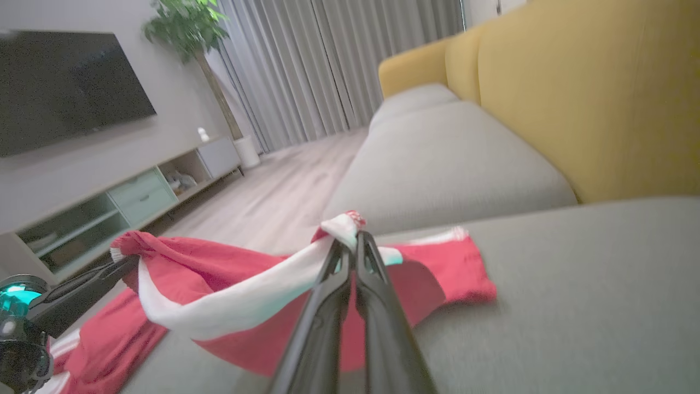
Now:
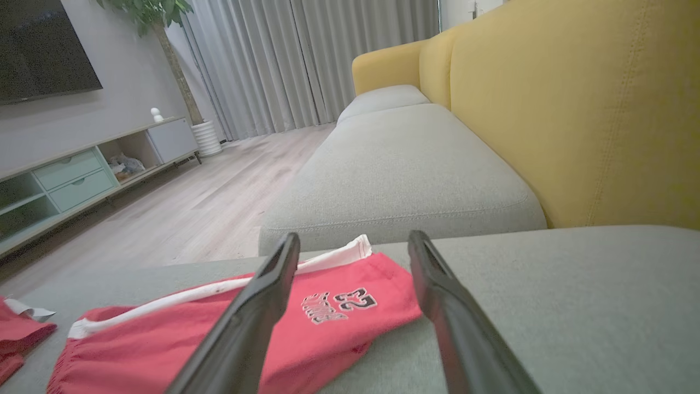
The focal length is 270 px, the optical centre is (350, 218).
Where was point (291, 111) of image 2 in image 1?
[321, 120]
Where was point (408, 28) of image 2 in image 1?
[431, 25]
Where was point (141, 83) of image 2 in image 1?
[188, 107]
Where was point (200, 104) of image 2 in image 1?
[239, 121]
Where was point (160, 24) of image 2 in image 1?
[201, 51]
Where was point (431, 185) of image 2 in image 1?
[468, 177]
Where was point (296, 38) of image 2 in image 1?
[322, 49]
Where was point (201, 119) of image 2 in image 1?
[241, 135]
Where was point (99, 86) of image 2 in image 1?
[154, 113]
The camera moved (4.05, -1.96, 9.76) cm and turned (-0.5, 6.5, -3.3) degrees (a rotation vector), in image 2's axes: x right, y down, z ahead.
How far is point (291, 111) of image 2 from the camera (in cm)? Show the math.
In image 1: (321, 120)
Lens distortion: small
With the camera's turn undone = (321, 120) rotated by (0.5, -6.5, 3.3) degrees = (295, 113)
Shift in x = 295 − 291 = 4 px, too small to triangulate
Depth by eye ≈ 349.8 cm
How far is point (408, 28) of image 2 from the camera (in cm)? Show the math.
In image 1: (431, 25)
Lens distortion: small
With the camera's turn undone = (431, 25) rotated by (0.5, -6.5, 3.3) degrees = (410, 31)
Shift in y = 31 − 28 = 3 px, too small to triangulate
Depth by eye ≈ 293.1 cm
